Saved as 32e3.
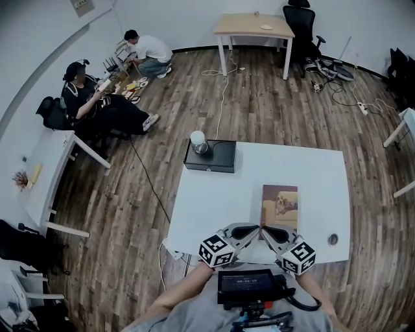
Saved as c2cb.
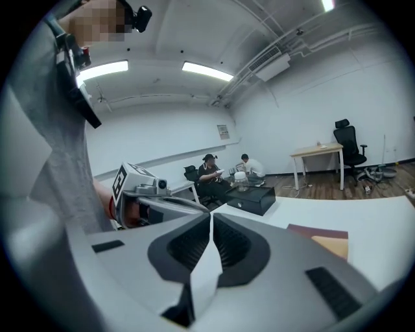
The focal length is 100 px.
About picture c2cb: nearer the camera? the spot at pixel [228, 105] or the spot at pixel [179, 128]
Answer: the spot at pixel [179, 128]
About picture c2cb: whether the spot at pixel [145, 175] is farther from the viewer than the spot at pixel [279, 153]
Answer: no
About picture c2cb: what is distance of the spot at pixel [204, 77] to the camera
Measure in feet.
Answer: 7.1ft
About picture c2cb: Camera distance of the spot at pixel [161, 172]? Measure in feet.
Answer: 7.7ft
